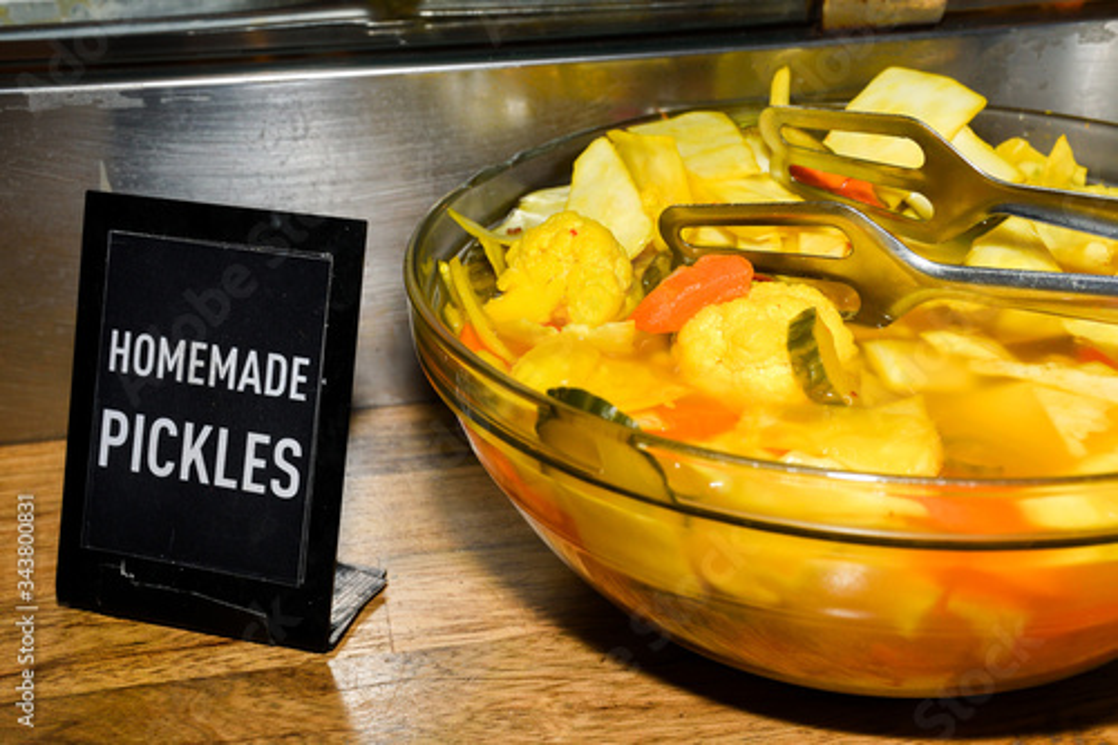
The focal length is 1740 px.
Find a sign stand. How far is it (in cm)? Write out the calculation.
Location: (211, 421)
Endpoints: (206, 206), (220, 632)
Size in the image = √((220 − 206)² + (632 − 206)²) = 426 px
Real size ≈ 14.3 cm
Distance = focal length × real size / size in the image = 1740 × 14.3 / 426 = 58.4 cm
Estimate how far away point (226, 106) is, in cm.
68.4
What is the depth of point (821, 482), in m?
0.47
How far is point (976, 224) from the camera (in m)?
0.59
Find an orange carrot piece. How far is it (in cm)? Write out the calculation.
Location: (694, 291)
Endpoints: (636, 323), (752, 265)
Size in the image = √((752 − 636)² + (323 − 265)²) = 130 px
Real size ≈ 4.3 cm
Distance = focal length × real size / size in the image = 1740 × 4.3 / 130 = 57.6 cm
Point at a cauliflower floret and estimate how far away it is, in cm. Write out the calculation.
Location: (754, 343)
Endpoints: (680, 370), (837, 314)
Size in the image = √((837 − 680)² + (370 − 314)²) = 167 px
Real size ≈ 5.2 cm
Distance = focal length × real size / size in the image = 1740 × 5.2 / 167 = 54.2 cm
